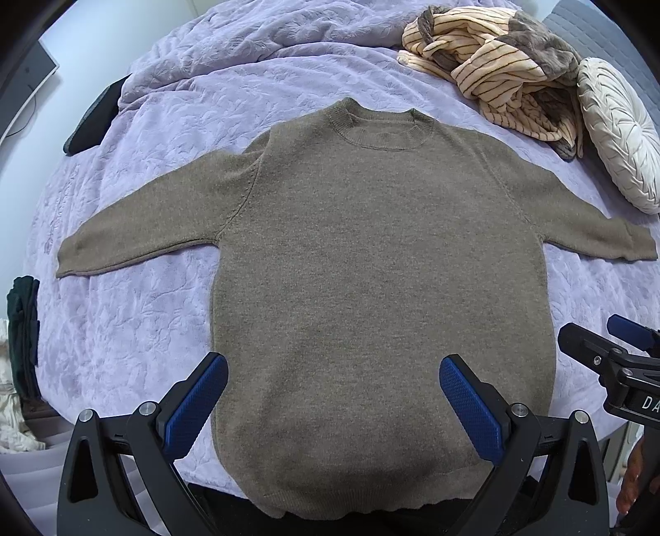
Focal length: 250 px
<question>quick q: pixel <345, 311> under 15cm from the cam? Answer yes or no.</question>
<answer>no</answer>
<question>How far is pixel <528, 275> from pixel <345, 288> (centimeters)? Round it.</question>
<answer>~24cm</answer>
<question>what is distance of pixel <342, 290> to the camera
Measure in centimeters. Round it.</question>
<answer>~26cm</answer>
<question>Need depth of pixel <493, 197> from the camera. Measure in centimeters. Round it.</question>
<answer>~29cm</answer>
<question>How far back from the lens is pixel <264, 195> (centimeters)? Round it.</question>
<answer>~29cm</answer>
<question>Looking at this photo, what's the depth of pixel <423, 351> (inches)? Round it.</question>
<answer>~9in</answer>
